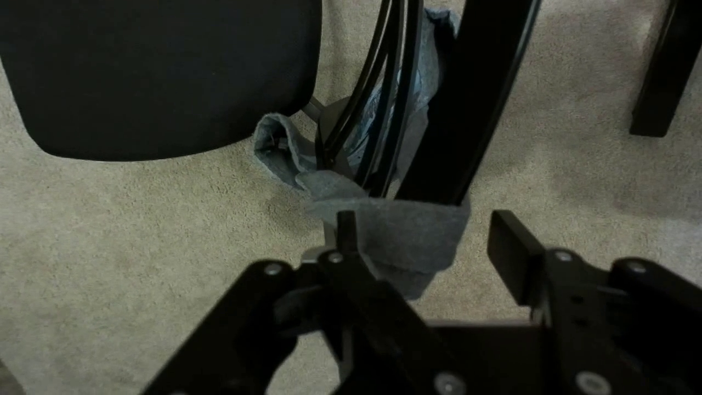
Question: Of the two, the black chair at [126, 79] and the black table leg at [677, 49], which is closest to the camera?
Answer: black chair

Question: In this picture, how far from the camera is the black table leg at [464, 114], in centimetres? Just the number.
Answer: 14.9

